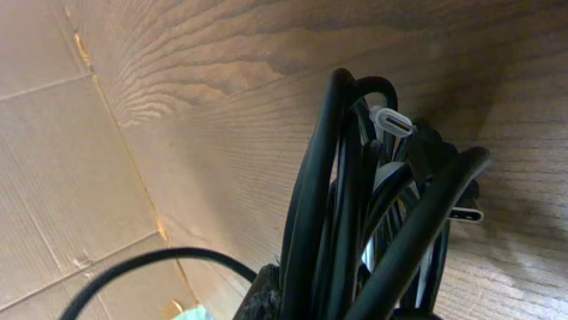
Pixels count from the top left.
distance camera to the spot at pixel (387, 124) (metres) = 0.111
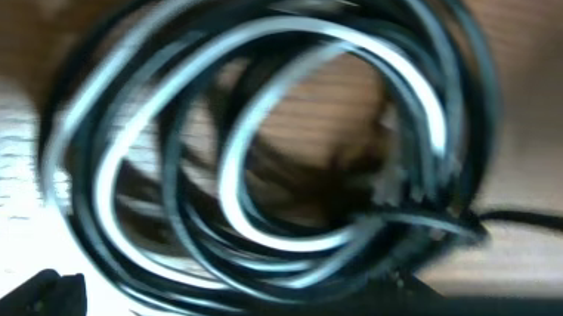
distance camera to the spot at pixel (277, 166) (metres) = 0.158
